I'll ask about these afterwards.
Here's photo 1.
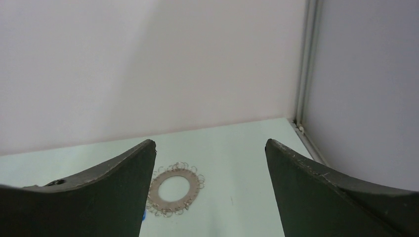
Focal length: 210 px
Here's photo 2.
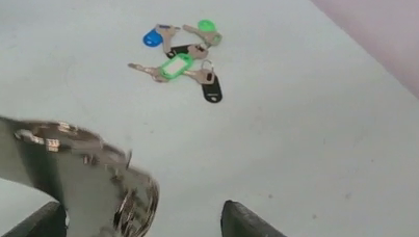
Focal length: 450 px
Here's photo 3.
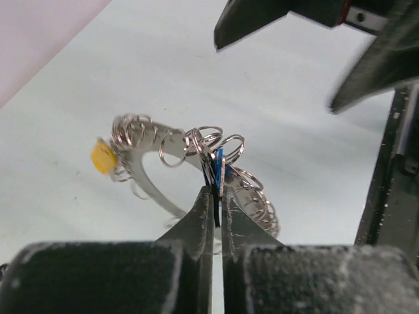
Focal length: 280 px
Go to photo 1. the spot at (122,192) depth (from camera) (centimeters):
9
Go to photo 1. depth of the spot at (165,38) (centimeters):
60
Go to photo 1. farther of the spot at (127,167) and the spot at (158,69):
spot at (158,69)
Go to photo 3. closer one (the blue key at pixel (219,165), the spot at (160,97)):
blue key at pixel (219,165)
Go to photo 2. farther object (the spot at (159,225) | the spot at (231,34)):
spot at (231,34)
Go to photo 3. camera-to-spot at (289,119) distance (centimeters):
51
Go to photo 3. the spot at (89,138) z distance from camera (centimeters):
53
